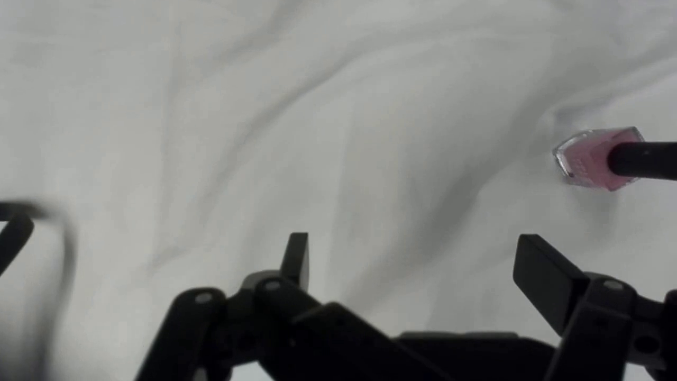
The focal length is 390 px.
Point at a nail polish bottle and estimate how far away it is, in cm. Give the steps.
Pixel: (605, 157)
Opposite edges: (613, 129), (618, 189)
Span in the image = √((618 − 613)² + (189 − 129)²) = 60 px
True span ≈ 3.2 cm
Depth = focal length × true span / span in the image = 390 × 3.2 / 60 = 20.8 cm
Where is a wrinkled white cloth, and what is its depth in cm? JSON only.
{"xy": [222, 125], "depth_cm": 26.3}
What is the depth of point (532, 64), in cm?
24.1
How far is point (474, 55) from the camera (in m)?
0.24
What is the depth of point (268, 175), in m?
0.26
